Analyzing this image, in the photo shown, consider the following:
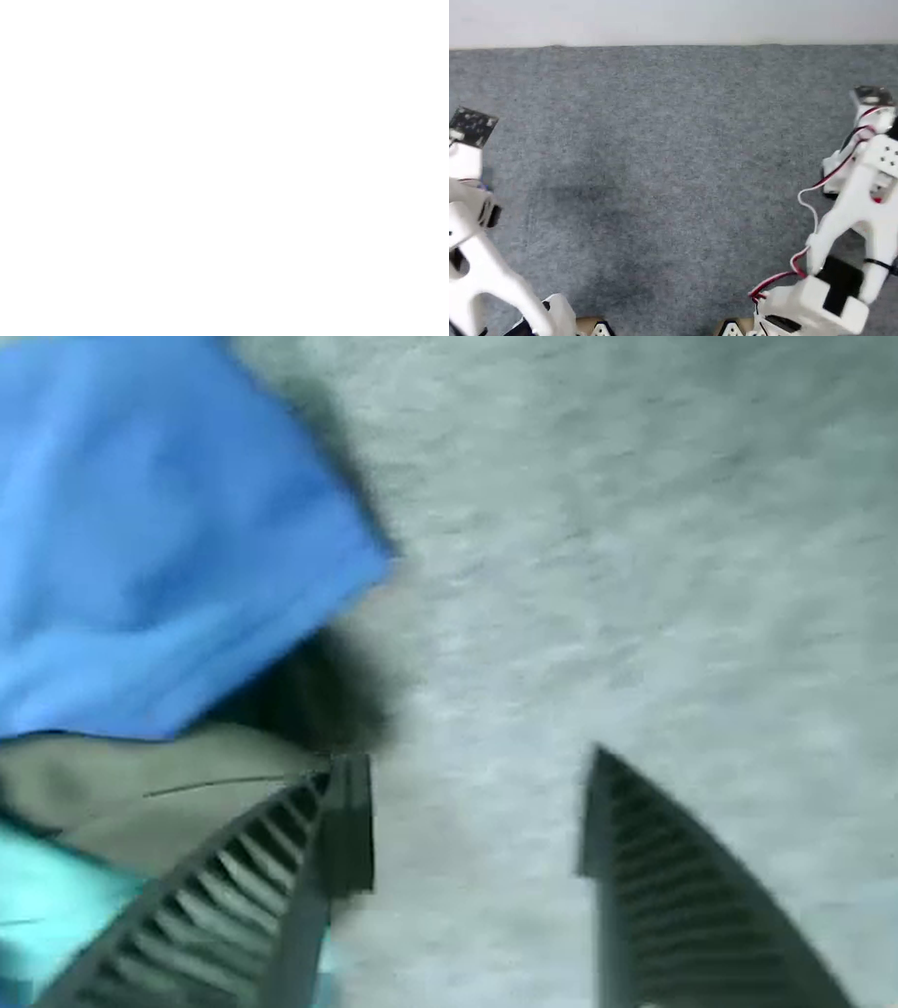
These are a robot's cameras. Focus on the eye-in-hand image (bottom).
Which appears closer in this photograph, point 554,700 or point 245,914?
point 245,914

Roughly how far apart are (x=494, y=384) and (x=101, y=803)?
15.4 cm

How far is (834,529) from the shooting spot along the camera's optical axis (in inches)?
8.97

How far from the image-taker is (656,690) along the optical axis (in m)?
0.25

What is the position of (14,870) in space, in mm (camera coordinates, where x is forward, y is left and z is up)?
(225, 110, -50)

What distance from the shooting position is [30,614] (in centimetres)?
22.6

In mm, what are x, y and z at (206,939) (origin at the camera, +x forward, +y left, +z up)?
(94, 26, -28)

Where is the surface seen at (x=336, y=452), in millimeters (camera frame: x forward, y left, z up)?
(258, 33, 65)

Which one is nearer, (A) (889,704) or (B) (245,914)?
(B) (245,914)

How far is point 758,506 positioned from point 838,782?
0.08 meters

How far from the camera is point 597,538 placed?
0.799 feet

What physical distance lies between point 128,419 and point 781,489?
6.66 inches

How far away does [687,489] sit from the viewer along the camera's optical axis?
9.25 inches

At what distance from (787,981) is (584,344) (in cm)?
18.9

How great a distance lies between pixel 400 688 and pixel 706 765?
0.09 m

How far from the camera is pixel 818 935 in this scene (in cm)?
24.6

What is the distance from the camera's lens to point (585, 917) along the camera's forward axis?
0.27 metres

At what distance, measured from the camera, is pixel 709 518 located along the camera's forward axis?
0.23 meters

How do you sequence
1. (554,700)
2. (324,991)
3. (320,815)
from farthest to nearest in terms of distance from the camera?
(324,991)
(554,700)
(320,815)

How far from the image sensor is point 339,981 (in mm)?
291

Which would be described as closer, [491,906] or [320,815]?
[320,815]

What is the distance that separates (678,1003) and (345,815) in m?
0.05

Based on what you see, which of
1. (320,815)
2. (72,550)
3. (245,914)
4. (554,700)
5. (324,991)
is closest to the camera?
(245,914)
